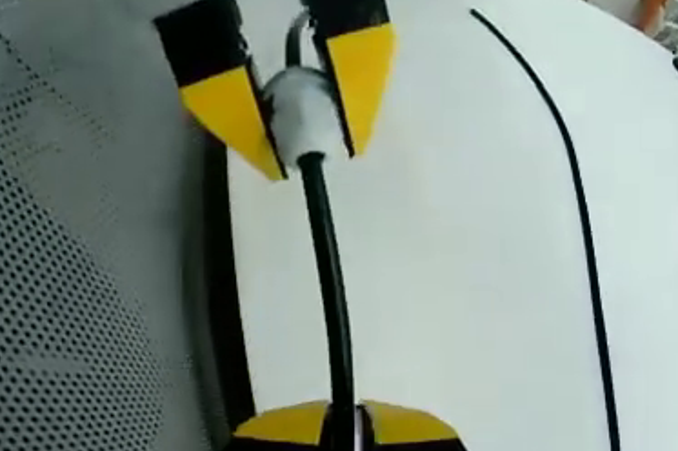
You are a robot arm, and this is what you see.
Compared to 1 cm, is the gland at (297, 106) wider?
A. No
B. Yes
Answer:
B
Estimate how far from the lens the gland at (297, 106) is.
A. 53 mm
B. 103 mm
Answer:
B
